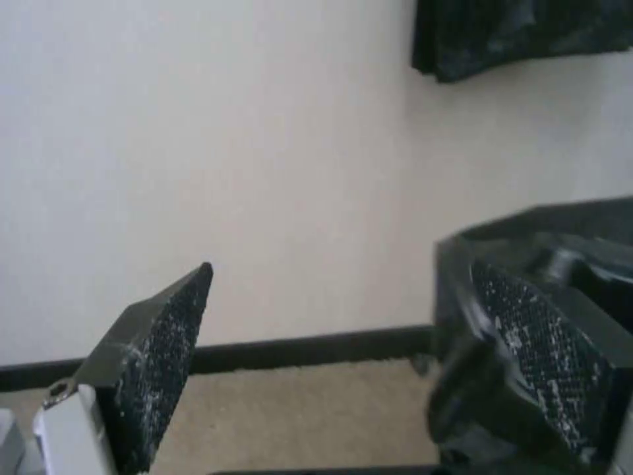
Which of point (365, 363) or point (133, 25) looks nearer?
point (133, 25)

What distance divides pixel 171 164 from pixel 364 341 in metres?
0.439

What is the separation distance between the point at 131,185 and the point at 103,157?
5.3cm

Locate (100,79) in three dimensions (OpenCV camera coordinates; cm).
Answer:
(-32.6, -18.5, 48.4)

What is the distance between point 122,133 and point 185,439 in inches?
16.33

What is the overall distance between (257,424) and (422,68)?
52.5 cm

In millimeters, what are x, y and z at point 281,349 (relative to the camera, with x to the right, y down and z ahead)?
(-72, 170, 681)

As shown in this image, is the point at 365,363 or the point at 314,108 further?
the point at 365,363

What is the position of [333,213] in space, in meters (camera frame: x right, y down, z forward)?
(0.033, -0.037, 0.560)

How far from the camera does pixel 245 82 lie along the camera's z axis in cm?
48.1

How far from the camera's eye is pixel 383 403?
23.94 inches

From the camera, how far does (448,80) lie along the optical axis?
1.441ft

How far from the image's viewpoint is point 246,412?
2.031 feet

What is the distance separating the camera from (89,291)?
644 millimetres

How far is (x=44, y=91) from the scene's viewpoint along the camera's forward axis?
49.3 centimetres

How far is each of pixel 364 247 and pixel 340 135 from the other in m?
0.160

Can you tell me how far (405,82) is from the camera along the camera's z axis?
47.7cm

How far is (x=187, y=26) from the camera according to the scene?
0.454 metres

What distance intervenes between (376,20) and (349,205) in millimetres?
215

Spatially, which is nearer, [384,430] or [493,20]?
[493,20]

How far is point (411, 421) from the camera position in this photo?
56.9 cm
